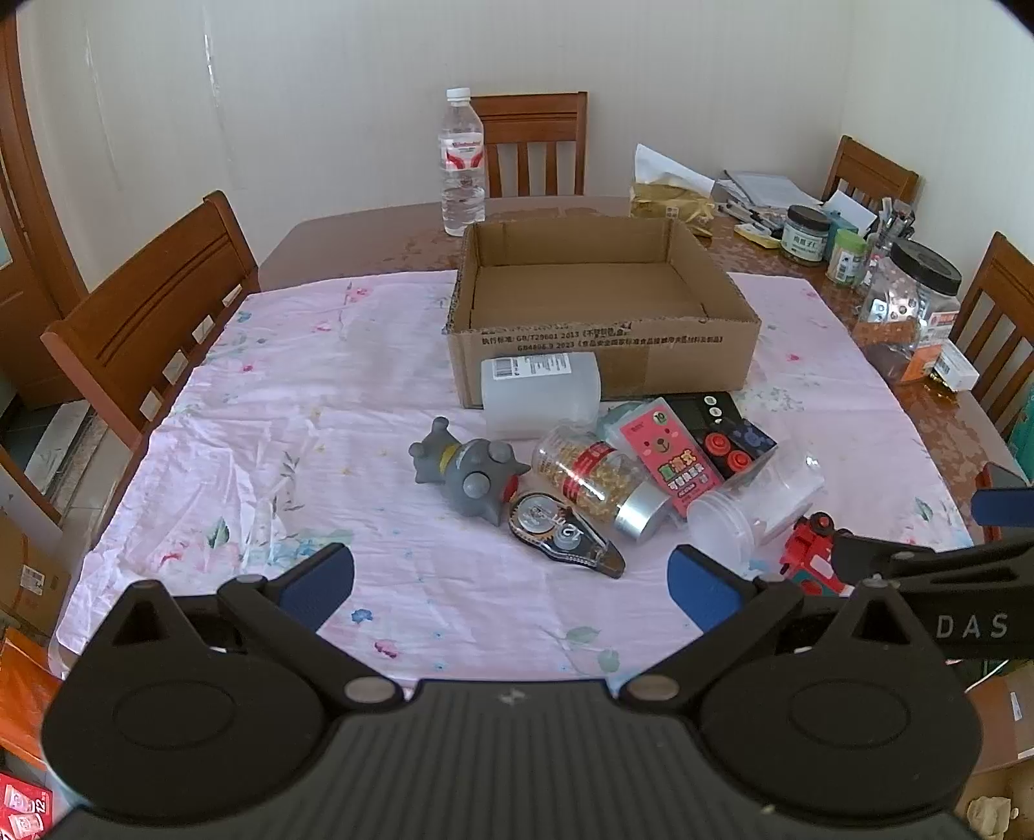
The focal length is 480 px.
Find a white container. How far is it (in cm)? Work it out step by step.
Location: (529, 395)
Edges: (482, 400), (600, 392)
Size in pixels = √((600 − 482)² + (400 − 392)²) = 118 px
Physical size ≈ 8.3 cm
Depth = focal length × physical size ÷ size in pixels = 480 × 8.3 ÷ 118 = 33.8 cm
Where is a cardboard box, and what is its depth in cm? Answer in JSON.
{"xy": [637, 293], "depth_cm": 50.6}
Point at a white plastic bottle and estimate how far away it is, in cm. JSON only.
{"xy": [461, 138], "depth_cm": 55.6}
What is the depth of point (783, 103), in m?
1.09
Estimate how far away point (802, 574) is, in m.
0.26
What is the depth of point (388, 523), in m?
0.32
